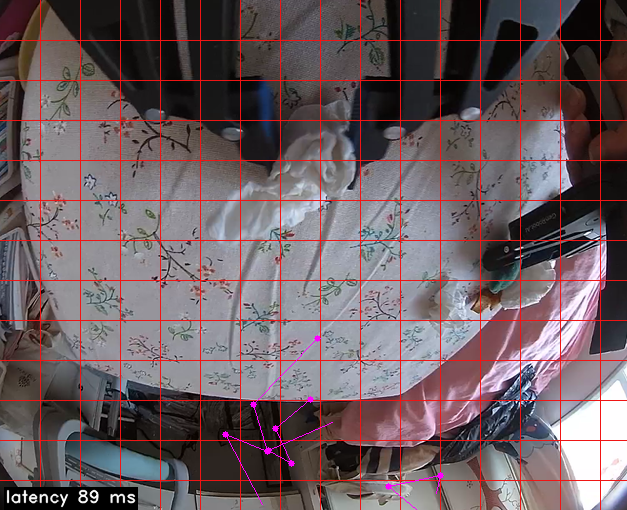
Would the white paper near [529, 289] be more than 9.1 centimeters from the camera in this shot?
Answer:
yep
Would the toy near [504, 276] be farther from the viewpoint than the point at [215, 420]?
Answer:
nope
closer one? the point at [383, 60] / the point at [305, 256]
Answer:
Should be the point at [383, 60].
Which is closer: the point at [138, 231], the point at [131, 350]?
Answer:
It's the point at [138, 231].
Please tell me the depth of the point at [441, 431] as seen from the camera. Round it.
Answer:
46 centimeters or so.
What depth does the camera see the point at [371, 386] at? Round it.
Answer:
The point at [371, 386] sits about 31 centimeters away.
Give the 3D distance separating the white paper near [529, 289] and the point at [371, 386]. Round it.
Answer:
Roughly 23 centimeters.
